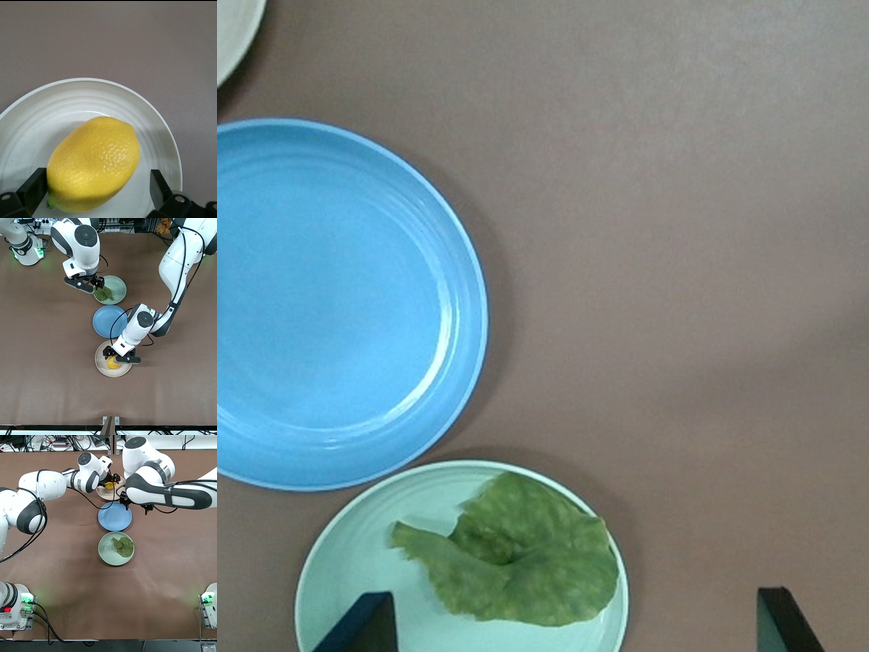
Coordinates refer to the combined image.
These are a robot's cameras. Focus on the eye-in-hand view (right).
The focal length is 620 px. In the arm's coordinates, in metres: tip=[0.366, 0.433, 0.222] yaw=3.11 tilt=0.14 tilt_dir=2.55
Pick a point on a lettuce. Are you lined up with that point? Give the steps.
Lettuce: at (524, 566)
Where the gripper would land: (553, 403)
Gap right in the picture ≈ -0.023 m
Gap up in the picture ≈ -0.101 m
Picture right, in the arm's axes = (cos(yaw), sin(yaw)) = (cos(3.11), sin(3.11)) = (-1.000, 0.032)
Picture up, in the arm's axes = (-sin(yaw), cos(yaw)) = (-0.032, -1.000)
Move = gap right × picture right + gap up × picture up = -0.023 × (-1.000, 0.032) + (-0.101) × (-0.032, -1.000) = (0.026, 0.100) m
Goal = tip + move = (0.366, 0.433) + (0.026, 0.100) = (0.392, 0.533) m
Distance to move = √(0.026² + 0.100²) = 0.103 m
Lined up (within 0.02 m)? 0.103 ≥ 0.02, so no
